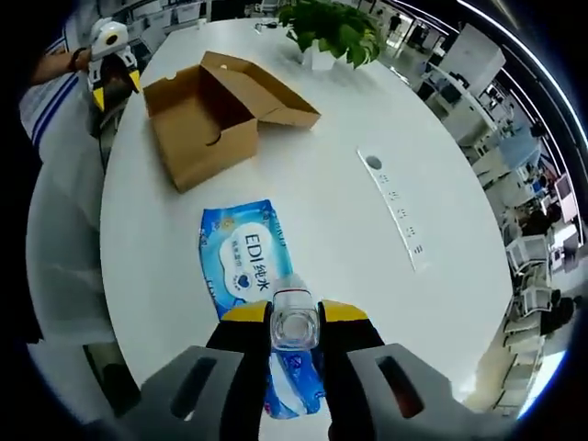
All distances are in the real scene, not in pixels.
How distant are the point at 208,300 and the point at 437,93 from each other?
4509 mm

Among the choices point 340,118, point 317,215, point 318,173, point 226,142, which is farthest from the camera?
point 340,118

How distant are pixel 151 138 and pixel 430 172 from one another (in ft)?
2.377

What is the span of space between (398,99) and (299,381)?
887 millimetres

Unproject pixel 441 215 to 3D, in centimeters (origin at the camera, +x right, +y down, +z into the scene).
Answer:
(37.4, -0.5, 39.3)

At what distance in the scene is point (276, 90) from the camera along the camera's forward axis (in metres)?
0.400

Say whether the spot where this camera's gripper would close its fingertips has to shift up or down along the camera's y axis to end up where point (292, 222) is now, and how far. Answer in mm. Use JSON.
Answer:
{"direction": "up", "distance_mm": 47}

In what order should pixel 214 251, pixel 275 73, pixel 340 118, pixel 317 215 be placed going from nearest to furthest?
pixel 214 251 → pixel 317 215 → pixel 340 118 → pixel 275 73

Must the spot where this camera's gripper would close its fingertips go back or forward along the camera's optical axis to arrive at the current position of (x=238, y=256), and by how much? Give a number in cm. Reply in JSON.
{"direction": "forward", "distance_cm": 11.1}

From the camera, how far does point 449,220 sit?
1.297ft

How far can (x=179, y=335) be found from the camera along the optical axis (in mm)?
211

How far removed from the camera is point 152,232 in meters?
0.258

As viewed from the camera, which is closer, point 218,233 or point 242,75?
point 218,233

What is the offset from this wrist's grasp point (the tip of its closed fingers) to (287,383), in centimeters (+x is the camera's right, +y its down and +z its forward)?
(-2.1, 14.6, 4.3)

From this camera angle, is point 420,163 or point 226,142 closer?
point 226,142

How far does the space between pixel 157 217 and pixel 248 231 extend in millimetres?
172

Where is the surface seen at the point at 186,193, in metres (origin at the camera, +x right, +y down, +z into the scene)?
(-0.185, -0.041, 0.295)

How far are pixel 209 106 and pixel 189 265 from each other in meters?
0.363

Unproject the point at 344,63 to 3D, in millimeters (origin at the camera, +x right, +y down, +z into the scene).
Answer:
(219, -670, 630)

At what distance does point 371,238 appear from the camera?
0.328 m

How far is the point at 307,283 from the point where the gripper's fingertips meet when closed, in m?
0.158

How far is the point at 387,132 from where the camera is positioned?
18.27 inches

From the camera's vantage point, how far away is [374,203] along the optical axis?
358mm

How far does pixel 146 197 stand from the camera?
27.7cm

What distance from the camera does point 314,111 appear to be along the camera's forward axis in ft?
1.199

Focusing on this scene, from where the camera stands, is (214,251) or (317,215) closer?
(214,251)

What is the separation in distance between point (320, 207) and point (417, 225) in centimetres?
22.9
